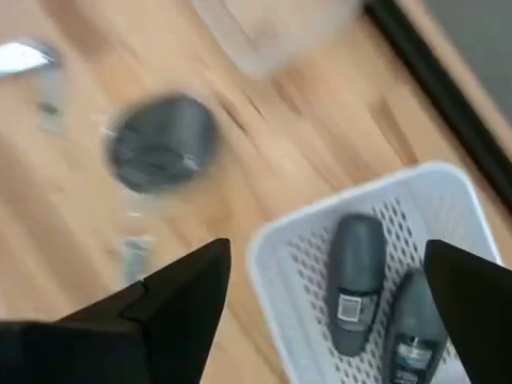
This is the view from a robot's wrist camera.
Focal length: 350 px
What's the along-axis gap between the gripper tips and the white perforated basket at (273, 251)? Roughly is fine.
Roughly 0.17 m
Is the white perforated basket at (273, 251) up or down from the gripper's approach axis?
Down
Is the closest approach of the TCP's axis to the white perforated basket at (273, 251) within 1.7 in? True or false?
False
